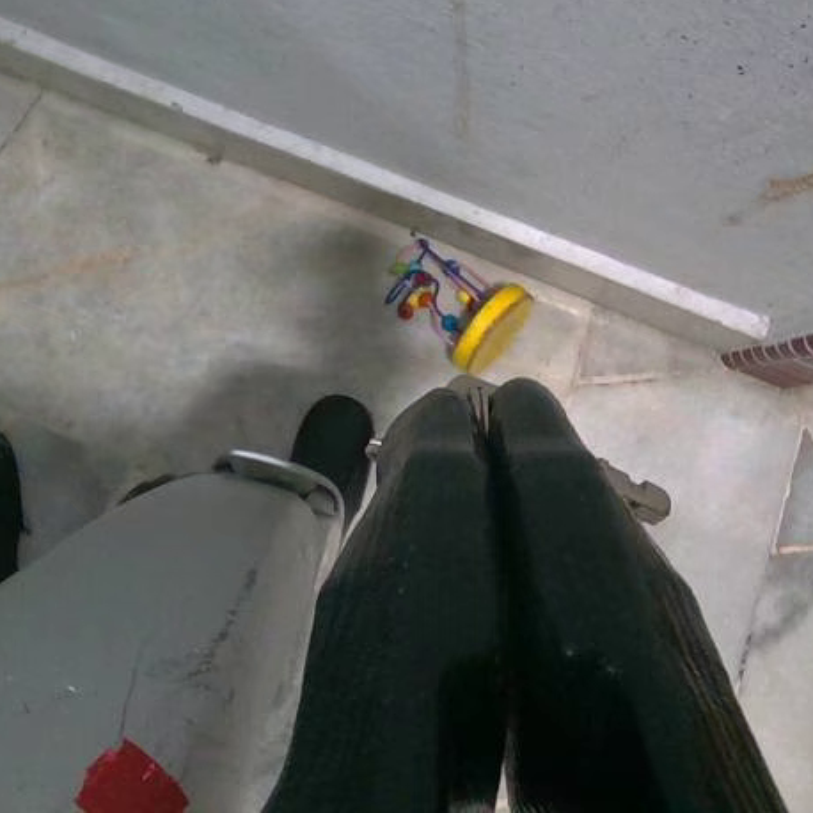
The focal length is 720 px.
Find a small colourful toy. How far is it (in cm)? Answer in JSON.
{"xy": [478, 332], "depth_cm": 56.8}
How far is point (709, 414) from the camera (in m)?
0.655
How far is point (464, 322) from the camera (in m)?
0.644
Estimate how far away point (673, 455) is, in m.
0.653
